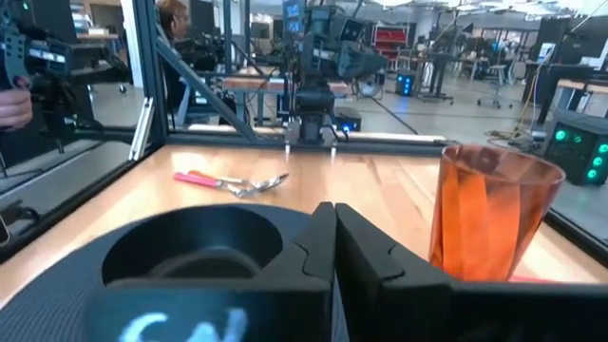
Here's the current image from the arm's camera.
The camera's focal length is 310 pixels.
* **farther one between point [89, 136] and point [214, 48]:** Point [214, 48].
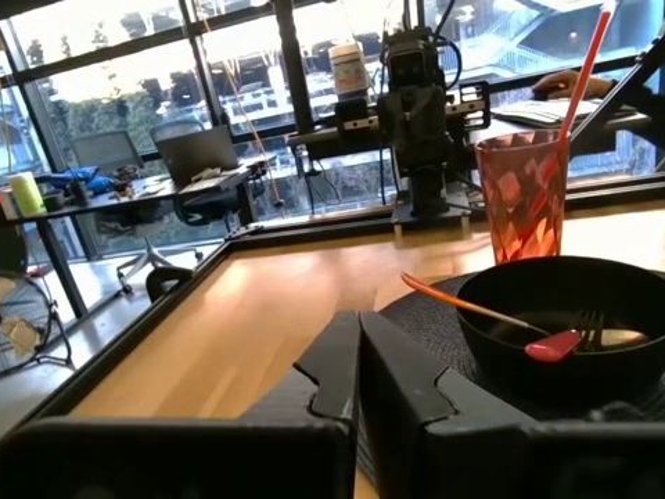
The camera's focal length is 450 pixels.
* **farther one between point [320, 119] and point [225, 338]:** Point [320, 119].
